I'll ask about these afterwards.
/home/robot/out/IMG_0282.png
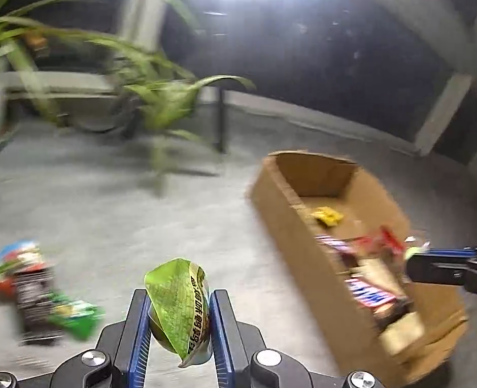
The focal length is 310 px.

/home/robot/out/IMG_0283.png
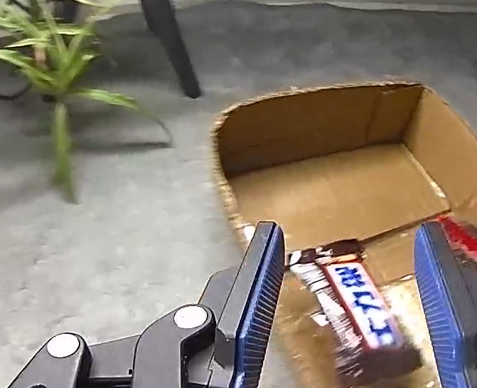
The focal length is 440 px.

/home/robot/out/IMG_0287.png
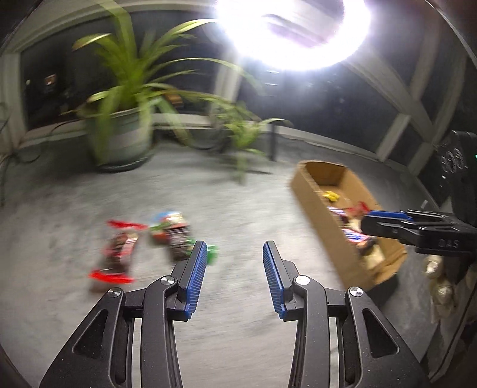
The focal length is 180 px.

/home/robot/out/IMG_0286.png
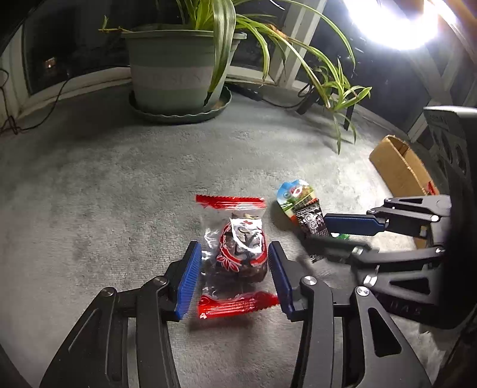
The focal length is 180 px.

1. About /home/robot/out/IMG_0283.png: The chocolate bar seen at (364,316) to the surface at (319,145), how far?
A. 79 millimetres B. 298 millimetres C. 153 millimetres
C
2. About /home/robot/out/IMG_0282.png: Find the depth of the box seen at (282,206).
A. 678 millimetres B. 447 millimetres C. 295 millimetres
C
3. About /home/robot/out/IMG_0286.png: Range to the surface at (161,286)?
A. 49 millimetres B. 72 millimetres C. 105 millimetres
B
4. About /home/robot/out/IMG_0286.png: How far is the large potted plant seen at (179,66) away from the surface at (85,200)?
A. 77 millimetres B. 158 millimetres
B
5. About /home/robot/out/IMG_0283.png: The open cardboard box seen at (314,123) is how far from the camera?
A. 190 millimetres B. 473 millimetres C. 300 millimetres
C
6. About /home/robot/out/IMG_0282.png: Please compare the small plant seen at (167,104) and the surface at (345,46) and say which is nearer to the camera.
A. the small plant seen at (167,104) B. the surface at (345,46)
A
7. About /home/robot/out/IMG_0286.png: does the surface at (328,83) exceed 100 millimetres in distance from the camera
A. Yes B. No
A
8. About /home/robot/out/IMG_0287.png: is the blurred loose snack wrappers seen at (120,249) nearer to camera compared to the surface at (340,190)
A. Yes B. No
A
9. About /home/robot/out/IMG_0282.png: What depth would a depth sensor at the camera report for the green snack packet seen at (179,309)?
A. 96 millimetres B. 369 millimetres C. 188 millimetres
A
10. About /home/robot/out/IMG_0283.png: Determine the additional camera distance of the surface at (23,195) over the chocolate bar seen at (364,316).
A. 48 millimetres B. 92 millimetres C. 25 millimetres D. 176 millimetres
B
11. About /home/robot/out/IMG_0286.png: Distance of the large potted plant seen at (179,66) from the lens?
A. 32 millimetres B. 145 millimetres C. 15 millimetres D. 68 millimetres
B
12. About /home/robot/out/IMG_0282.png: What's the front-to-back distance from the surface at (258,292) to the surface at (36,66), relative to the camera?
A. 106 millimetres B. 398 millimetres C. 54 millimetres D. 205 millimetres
A
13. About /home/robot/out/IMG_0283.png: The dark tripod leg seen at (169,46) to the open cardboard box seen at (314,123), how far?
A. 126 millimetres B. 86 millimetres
A
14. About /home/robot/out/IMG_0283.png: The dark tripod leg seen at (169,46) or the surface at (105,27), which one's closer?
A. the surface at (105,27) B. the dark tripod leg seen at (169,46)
B
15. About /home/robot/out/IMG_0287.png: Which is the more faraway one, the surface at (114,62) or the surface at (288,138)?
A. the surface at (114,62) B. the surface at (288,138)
B
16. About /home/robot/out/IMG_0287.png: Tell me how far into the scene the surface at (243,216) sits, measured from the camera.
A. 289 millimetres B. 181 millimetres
A
